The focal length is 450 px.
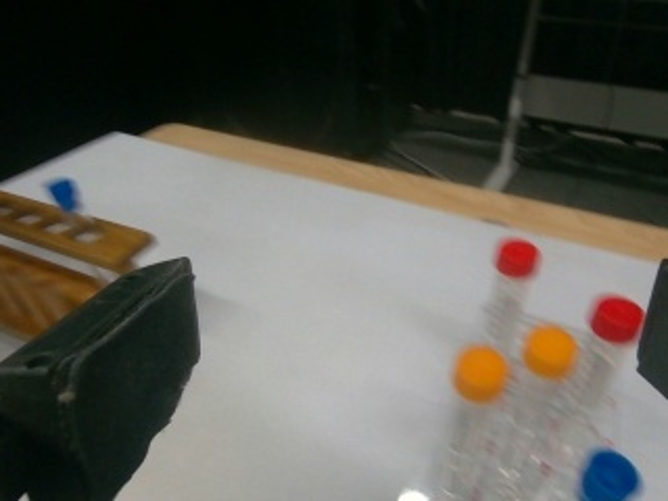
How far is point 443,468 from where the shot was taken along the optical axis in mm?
259

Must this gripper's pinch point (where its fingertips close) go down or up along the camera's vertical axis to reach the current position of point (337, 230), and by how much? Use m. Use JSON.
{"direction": "up", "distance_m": 0.028}

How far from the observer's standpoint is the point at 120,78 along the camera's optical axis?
139.5 centimetres

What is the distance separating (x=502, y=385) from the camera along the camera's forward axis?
0.168 meters

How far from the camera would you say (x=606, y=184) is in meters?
1.643

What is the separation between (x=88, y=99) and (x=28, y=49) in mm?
198

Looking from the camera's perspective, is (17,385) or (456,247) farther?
(456,247)

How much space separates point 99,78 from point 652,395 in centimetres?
148.2

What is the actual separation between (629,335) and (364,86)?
5.373 feet

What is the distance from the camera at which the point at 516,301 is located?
0.749 feet

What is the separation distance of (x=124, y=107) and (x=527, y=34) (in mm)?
1302

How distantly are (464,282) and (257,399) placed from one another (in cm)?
19.4

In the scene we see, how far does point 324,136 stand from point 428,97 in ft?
2.758

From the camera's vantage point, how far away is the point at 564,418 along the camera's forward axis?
204 mm

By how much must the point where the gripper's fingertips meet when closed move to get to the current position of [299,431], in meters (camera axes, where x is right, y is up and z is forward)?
(-0.039, -0.106, 0.176)

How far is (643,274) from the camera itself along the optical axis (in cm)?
37.7

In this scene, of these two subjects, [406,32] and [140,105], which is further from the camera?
[406,32]

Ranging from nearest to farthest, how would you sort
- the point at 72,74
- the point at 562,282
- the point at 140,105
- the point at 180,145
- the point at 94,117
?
the point at 562,282 → the point at 180,145 → the point at 72,74 → the point at 94,117 → the point at 140,105

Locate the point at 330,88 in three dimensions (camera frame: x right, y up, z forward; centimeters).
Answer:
(-0.7, 55.9, 157.0)

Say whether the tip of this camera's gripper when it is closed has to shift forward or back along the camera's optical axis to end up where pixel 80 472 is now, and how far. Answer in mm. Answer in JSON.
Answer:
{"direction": "back", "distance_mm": 51}

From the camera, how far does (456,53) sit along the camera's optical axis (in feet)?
6.786

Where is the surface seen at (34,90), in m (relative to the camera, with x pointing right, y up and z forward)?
(-0.733, 0.393, 1.168)

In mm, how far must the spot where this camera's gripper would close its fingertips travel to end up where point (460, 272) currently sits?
301

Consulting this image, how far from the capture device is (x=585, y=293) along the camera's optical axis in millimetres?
364

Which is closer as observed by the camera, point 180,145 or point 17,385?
point 17,385

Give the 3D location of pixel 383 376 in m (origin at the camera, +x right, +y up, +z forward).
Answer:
(0.035, -0.088, 0.315)

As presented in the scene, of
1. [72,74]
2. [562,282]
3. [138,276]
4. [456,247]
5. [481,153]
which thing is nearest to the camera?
[138,276]
